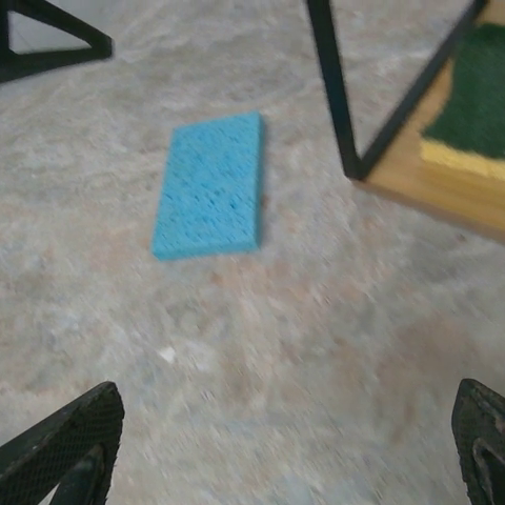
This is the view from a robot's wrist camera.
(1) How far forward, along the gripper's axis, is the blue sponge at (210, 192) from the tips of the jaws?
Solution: 21 centimeters.
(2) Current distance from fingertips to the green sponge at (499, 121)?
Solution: 21 centimeters.
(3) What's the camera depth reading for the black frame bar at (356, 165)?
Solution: 25 centimeters.
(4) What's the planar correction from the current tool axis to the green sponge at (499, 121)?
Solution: Right 12 centimeters; up 4 centimeters.
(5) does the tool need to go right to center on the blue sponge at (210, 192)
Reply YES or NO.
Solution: NO.
